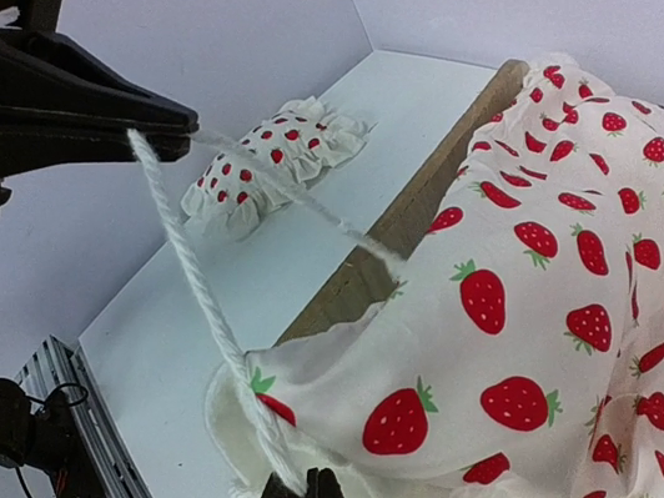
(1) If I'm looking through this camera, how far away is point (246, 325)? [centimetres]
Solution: 46.1 cm
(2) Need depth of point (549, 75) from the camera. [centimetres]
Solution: 28.7 cm
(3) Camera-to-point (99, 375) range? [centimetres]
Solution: 50.3 cm
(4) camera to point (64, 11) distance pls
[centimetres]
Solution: 39.7 cm
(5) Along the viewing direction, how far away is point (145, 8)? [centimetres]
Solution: 46.5 cm
